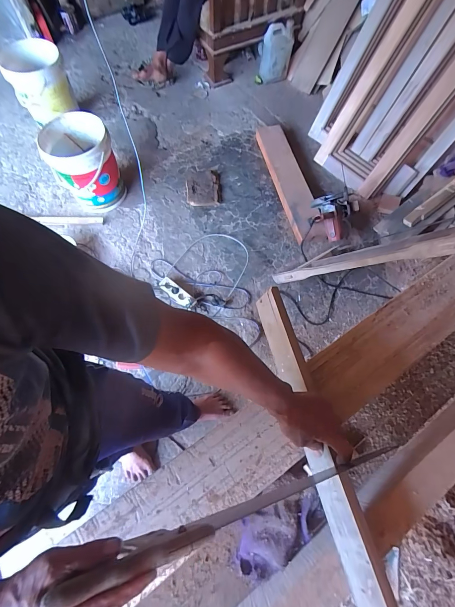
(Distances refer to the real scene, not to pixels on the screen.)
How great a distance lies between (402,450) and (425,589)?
1.283 ft

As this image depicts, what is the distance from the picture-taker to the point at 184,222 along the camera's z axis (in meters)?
1.63

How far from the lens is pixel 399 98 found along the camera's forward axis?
5.211ft

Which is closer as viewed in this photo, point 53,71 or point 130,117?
point 53,71

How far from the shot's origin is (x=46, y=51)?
5.049ft

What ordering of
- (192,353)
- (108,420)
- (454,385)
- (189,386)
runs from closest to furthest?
1. (192,353)
2. (108,420)
3. (454,385)
4. (189,386)

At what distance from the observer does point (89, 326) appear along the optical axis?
0.792 ft

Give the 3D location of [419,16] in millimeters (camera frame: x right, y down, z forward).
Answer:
(900, -1344, 1428)

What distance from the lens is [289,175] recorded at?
5.540 ft

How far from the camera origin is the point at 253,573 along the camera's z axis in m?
0.58

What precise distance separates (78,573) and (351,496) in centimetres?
40.7

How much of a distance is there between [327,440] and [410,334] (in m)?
0.36

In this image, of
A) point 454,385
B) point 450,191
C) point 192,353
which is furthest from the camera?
point 450,191

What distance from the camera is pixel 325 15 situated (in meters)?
1.95

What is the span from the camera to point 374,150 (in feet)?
5.64

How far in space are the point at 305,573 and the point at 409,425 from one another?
1.275 ft

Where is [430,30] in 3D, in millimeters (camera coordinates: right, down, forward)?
(955, -1287, 1434)

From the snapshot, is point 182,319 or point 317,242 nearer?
point 182,319

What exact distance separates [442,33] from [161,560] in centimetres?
216.8

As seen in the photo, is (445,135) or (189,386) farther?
(445,135)

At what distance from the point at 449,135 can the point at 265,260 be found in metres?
1.09

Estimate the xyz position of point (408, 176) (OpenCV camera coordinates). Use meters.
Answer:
(0.976, -0.686, 1.647)

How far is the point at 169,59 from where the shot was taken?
182.8 centimetres
